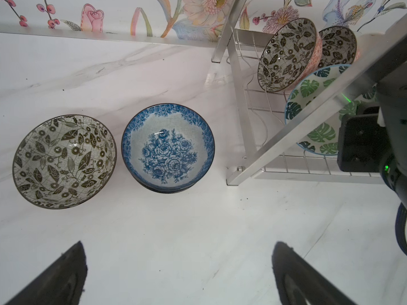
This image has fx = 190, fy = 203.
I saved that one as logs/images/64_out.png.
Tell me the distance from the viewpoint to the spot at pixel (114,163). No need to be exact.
About 230 mm from the camera.
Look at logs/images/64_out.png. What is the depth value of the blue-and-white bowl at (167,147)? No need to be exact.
284 mm from the camera.
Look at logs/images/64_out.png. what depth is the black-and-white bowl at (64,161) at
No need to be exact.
250 mm from the camera.
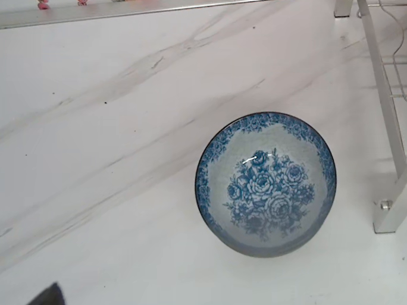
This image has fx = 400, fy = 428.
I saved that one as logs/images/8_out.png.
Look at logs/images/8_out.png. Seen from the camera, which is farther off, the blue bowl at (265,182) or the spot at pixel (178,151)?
It's the spot at pixel (178,151).
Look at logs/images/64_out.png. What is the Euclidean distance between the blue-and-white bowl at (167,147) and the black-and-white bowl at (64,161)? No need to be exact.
Estimated: 148 mm.
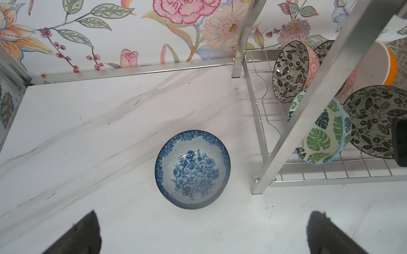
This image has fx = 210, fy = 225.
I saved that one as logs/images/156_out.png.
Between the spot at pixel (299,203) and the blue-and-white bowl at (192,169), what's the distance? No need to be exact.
My estimate is 196 mm.
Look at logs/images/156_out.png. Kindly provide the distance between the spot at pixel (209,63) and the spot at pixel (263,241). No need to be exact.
The distance is about 398 mm.
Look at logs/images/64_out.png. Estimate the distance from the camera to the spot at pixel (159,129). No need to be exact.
The spot at pixel (159,129) sits about 279 mm away.
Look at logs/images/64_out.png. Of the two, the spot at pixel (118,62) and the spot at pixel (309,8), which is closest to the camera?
It's the spot at pixel (118,62).
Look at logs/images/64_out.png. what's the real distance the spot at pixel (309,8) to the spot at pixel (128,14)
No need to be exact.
roughly 422 mm
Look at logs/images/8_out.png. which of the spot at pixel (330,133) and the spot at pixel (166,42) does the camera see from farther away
The spot at pixel (166,42).
